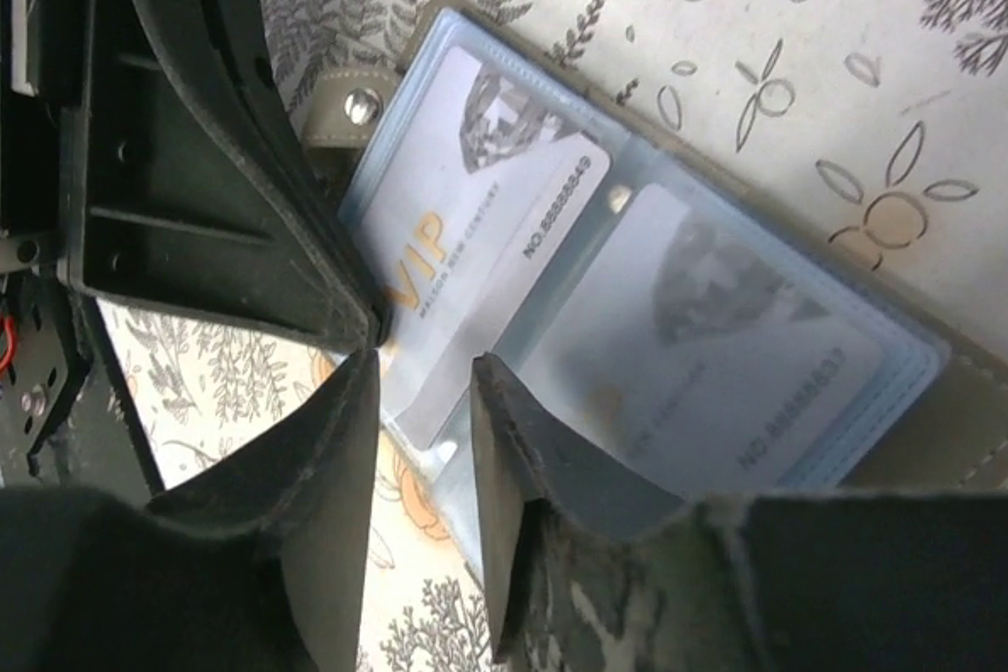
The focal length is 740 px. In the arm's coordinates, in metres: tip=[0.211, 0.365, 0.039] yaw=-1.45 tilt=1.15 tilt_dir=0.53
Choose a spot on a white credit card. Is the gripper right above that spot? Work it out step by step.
White credit card: at (492, 177)
Going straight down, the gripper lands at: (518, 369)
Error right in the image ~ 0.004 m
Error up in the image ~ 0.043 m
Image right, in the arm's axes = (cos(yaw), sin(yaw)) = (cos(-1.45), sin(-1.45)) = (0.121, -0.993)
Image up, in the arm's axes = (-sin(yaw), cos(yaw)) = (0.993, 0.121)
Move = error right * image right + error up * image up = 0.004 * (0.121, -0.993) + 0.043 * (0.993, 0.121) = (0.043, 0.001) m
Target = tip + move = (0.211, 0.365) + (0.043, 0.001) = (0.254, 0.366) m
Length of the move = sqrt(0.043**2 + 0.001**2) = 0.043 m
Lined up (within 0.02 m)? 0.043 >= 0.02, so no
